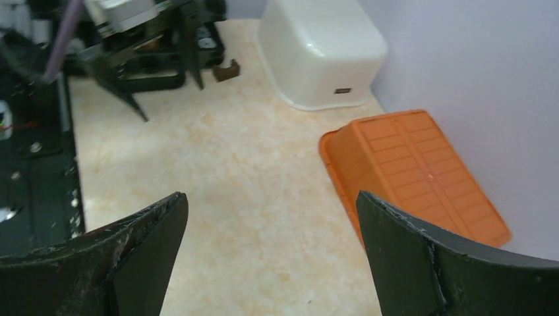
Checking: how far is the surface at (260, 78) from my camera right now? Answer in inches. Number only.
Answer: 27.9
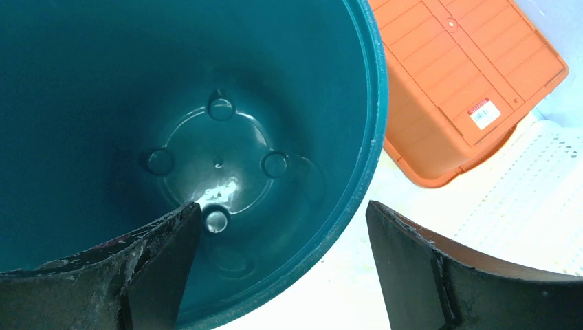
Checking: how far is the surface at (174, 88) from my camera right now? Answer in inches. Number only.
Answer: 13.8
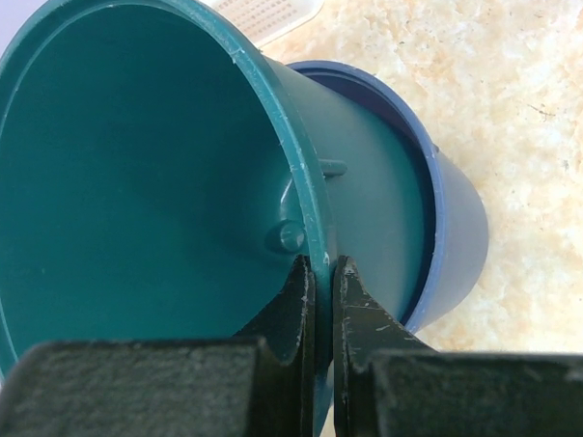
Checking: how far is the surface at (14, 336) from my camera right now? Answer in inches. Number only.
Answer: 9.9
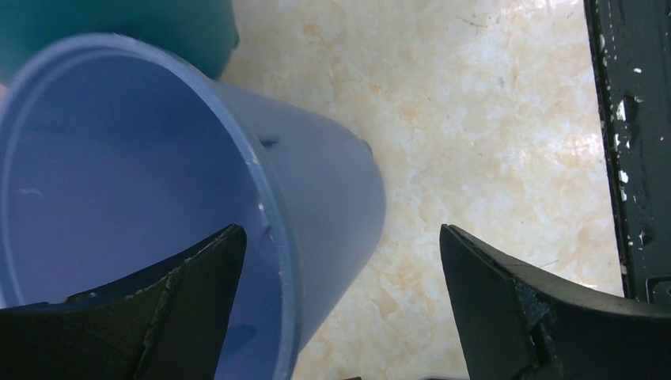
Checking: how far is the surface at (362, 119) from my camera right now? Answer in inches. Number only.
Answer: 16.0
